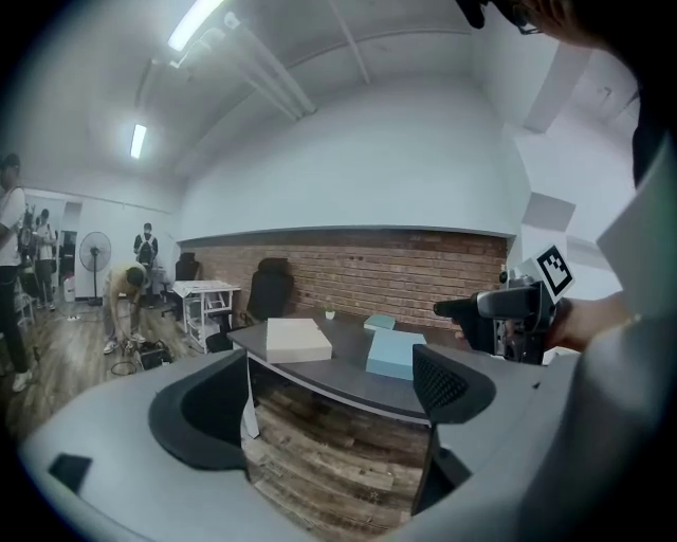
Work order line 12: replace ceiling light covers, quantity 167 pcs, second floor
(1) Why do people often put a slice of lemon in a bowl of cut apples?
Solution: The acid in lemon juice slows the apples from turning brown.
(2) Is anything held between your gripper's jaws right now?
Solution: No, the jaws are open and there is nothing between them.
(3) What distance is point (253, 366) from the camera at?
Solution: Looks like 1.32 m.
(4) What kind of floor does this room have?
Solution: Wood-look planks
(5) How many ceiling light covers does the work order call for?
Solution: 167 pcs
(6) am i right that the blue box seen at (395, 351) is further from camera than point (354, 401)
Solution: Yes
(7) Find the depth of the spot seen at (297, 339).
Solution: Maybe 0.60 m.
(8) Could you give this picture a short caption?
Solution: Boxes on a desk by a brick wall
